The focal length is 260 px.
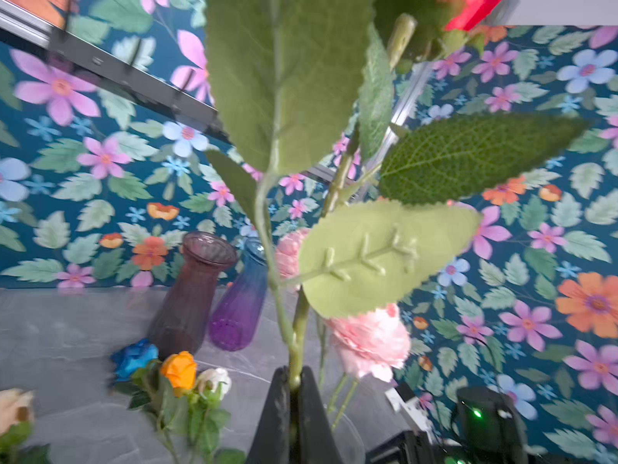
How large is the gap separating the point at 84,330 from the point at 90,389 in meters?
0.111

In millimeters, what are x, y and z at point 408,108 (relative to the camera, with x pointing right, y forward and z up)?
(324, 870, 376)

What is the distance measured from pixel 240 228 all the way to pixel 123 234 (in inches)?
10.81

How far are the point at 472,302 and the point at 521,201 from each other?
0.864 ft

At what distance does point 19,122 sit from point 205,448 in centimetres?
52.3

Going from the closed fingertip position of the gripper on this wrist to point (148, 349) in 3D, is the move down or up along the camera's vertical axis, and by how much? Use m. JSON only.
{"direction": "down", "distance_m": 0.124}

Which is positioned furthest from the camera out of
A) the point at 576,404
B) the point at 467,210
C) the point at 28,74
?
the point at 576,404

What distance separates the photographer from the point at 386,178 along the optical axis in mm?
76

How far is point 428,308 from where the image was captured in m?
0.770

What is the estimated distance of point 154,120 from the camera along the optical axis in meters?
0.467

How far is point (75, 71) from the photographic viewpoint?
37.3 centimetres

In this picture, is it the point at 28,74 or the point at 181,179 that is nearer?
the point at 28,74

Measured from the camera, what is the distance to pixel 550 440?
0.583 metres

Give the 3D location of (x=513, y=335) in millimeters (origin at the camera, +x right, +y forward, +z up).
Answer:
(489, 644, -234)

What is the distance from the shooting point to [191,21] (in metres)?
0.430

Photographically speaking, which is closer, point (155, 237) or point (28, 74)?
point (28, 74)

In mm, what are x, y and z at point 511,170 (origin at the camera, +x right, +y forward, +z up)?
(46, 61, 13)

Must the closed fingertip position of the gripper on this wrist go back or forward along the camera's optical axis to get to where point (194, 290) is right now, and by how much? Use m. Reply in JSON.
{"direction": "forward", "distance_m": 0.335}

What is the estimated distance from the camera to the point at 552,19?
28.36 inches

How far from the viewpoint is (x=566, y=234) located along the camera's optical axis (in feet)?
1.979

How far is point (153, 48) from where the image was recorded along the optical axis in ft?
1.365

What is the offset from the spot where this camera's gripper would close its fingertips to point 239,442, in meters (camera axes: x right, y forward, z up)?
(-0.108, 0.317, -0.268)

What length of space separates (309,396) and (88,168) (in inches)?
21.75

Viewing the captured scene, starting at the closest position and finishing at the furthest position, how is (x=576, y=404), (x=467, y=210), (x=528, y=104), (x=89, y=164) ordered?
(x=467, y=210), (x=89, y=164), (x=576, y=404), (x=528, y=104)

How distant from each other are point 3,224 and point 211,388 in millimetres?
424

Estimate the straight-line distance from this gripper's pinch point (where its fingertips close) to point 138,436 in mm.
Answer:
406
